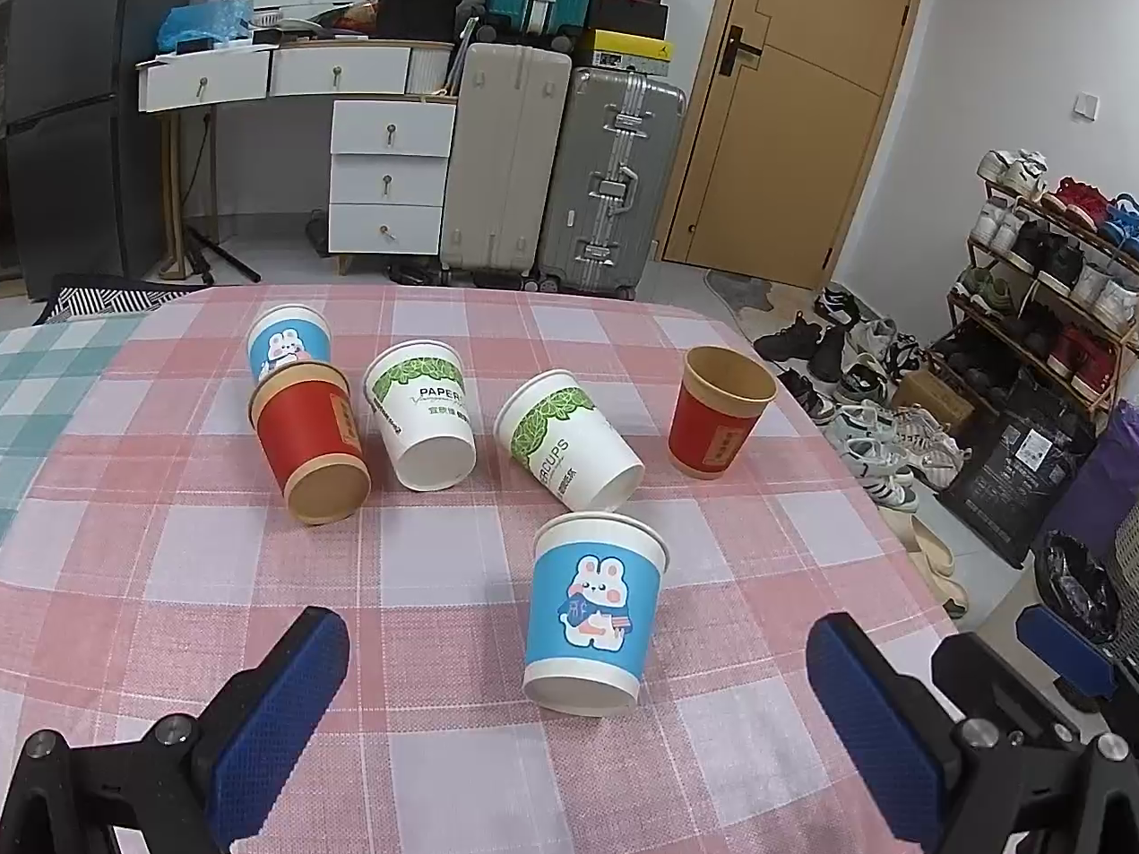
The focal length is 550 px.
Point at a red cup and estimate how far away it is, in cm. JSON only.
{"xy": [299, 410], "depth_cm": 30.1}
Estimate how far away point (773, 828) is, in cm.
22.0
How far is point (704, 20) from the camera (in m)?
1.601
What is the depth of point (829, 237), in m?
2.379
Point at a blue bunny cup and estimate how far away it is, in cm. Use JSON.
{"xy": [598, 572], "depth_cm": 25.2}
